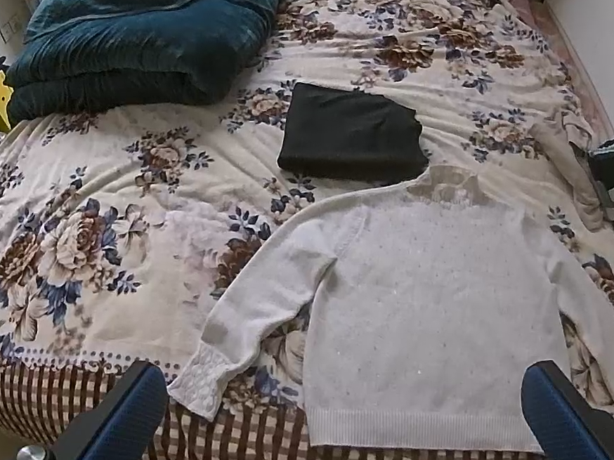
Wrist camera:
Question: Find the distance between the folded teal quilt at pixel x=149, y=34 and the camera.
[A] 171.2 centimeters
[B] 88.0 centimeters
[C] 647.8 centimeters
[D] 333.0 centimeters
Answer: [B] 88.0 centimeters

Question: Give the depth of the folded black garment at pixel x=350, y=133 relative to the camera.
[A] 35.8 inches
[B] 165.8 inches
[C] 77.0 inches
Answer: [A] 35.8 inches

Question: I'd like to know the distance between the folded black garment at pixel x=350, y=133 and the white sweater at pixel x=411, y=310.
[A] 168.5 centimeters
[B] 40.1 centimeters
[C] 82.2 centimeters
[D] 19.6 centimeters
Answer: [B] 40.1 centimeters

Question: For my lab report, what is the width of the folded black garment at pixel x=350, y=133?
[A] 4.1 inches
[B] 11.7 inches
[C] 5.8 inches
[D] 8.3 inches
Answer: [B] 11.7 inches

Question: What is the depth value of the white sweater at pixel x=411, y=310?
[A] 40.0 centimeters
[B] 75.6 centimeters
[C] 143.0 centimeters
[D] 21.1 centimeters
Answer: [B] 75.6 centimeters

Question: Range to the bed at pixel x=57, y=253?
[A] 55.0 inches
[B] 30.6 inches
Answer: [B] 30.6 inches

